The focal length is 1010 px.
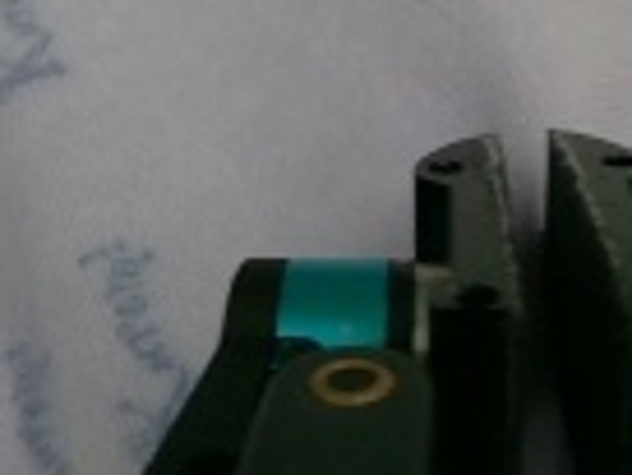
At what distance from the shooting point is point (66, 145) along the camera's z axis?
0.501 ft

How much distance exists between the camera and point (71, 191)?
0.15 meters

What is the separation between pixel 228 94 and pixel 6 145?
1.39 inches

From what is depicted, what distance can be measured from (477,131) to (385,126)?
0.01 meters

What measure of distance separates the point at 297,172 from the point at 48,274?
0.135 feet

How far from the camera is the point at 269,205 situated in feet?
0.41

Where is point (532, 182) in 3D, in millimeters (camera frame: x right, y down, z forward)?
(24, -6, 111)

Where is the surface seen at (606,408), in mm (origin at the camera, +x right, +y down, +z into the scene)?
(24, 14, 82)

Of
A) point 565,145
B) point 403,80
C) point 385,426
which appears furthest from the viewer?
point 403,80

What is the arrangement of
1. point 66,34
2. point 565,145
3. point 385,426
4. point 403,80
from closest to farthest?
point 385,426, point 565,145, point 403,80, point 66,34

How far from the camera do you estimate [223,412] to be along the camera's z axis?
78mm

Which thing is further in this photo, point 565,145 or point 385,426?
point 565,145

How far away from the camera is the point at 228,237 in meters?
0.12

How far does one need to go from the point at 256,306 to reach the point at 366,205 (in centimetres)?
3.6

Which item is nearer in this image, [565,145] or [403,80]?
[565,145]

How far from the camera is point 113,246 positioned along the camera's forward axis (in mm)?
143

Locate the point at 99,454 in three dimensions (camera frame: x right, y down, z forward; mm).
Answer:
(-23, 23, 111)

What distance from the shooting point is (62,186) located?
0.15 metres

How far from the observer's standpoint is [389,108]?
128 millimetres

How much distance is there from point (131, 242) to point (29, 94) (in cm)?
3.4

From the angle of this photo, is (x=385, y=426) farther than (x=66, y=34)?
No

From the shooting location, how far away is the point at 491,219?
90mm
